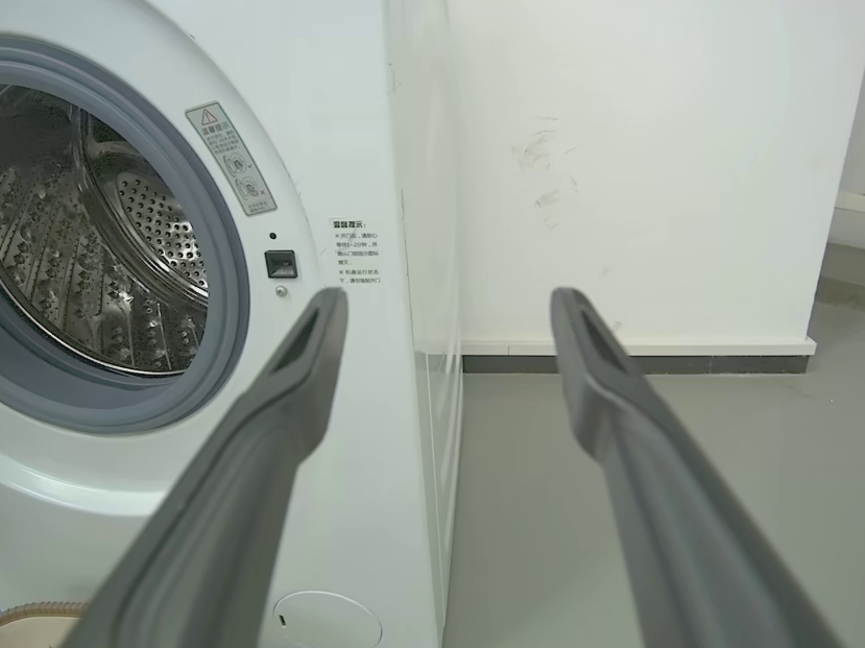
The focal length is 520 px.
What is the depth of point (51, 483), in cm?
50.2
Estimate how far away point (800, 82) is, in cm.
84.5
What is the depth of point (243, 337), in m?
0.422
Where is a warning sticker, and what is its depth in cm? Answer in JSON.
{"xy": [210, 121], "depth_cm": 35.3}
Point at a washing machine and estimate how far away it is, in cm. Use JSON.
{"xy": [117, 105], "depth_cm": 35.3}
